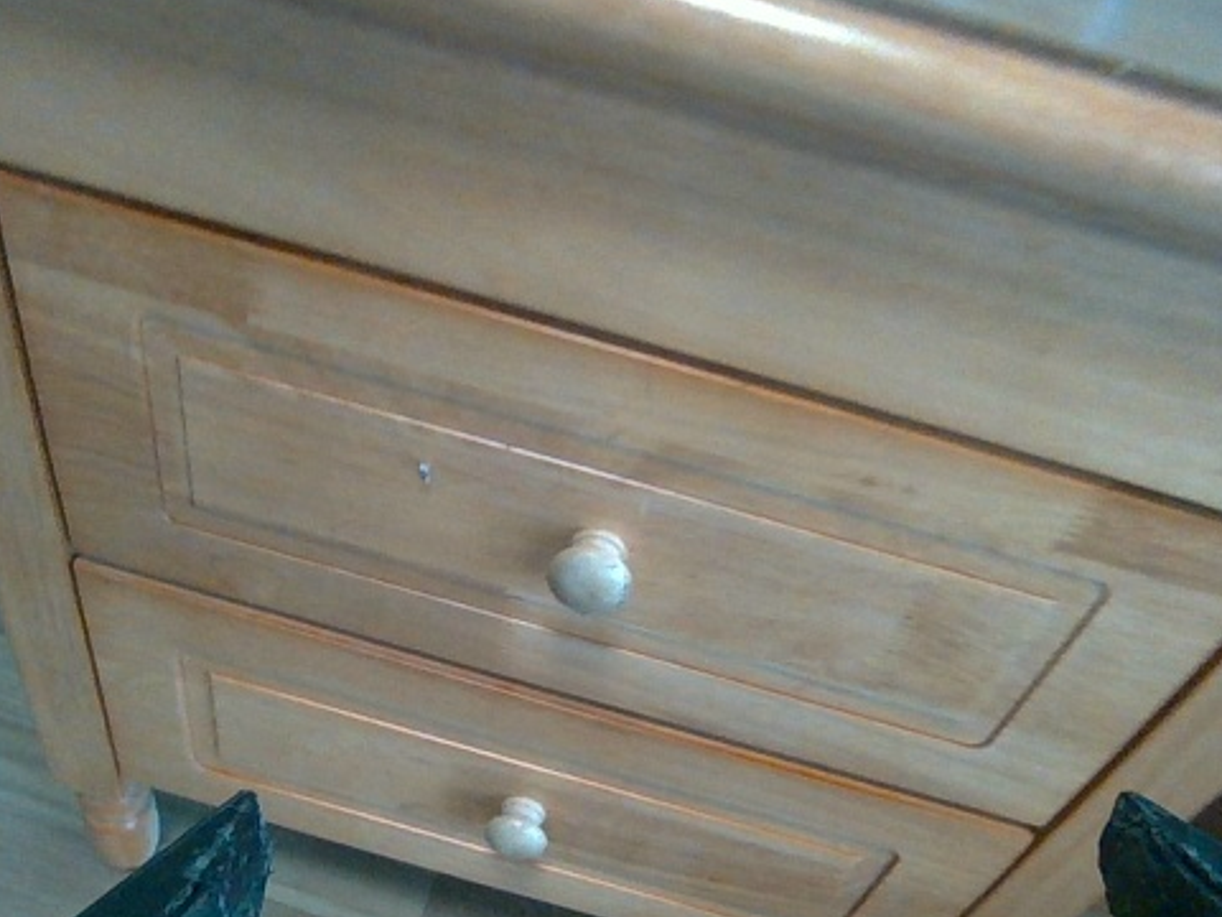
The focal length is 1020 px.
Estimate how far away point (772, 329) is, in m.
0.252
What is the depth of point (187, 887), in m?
0.082
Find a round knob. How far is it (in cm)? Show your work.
Pixel: (591, 579)
Endpoints: (548, 571), (630, 571)
Size in the image = 630 - 548 = 82 px
Real size ≈ 2.4 cm
Depth = focal length × real size / size in the image = 1020 × 2.4 / 82 = 29.9 cm
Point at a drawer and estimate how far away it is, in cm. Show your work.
Pixel: (383, 750)
Endpoints: (101, 670), (955, 913)
Size in the image = √((955 - 101)² + (913 - 670)²) = 888 px
Real size ≈ 36.7 cm
Depth = focal length × real size / size in the image = 1020 × 36.7 / 888 = 42.2 cm
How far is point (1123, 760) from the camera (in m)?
0.335
